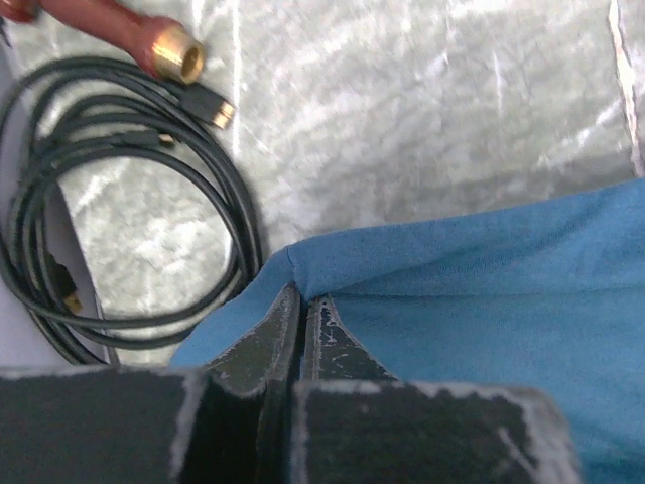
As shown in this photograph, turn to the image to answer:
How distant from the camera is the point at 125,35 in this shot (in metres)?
0.19

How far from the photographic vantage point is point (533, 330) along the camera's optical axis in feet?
0.59

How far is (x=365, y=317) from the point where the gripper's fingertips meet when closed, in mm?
38

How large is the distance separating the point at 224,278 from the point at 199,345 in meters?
0.06

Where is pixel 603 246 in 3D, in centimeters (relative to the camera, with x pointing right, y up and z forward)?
(10.8, -0.2, 16.4)

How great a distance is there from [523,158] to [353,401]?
193 millimetres

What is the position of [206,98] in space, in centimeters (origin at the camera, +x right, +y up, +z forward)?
(-5.6, 6.9, 20.9)

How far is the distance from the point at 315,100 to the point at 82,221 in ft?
0.46

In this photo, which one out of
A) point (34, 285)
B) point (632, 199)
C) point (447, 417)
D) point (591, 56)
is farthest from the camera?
point (34, 285)

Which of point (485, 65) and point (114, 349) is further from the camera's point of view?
point (114, 349)

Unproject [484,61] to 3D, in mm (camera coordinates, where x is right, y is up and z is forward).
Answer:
(72, 81, 193)

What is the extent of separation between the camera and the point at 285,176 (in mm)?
214

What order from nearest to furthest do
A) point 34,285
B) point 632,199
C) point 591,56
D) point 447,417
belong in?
point 447,417 < point 632,199 < point 591,56 < point 34,285

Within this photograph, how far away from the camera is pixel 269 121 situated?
212 mm

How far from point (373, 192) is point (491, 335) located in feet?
0.27

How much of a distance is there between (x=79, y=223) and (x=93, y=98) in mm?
67

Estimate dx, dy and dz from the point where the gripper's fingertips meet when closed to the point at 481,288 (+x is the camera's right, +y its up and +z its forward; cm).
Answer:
(6.7, 0.0, 2.1)

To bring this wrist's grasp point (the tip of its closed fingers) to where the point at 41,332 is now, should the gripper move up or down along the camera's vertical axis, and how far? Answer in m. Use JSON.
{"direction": "down", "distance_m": 0.031}

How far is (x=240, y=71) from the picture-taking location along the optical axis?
0.689 ft

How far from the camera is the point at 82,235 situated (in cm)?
23.6

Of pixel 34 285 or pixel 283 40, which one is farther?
pixel 34 285

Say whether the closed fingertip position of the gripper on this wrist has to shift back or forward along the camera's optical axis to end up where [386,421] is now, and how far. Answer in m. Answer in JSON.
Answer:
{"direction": "back", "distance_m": 0.118}

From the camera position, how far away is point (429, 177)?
0.20 metres

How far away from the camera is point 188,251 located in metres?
0.23

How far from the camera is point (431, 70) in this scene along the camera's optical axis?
7.75 inches

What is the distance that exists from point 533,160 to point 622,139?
0.04m

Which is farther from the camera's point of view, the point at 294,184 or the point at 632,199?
the point at 294,184
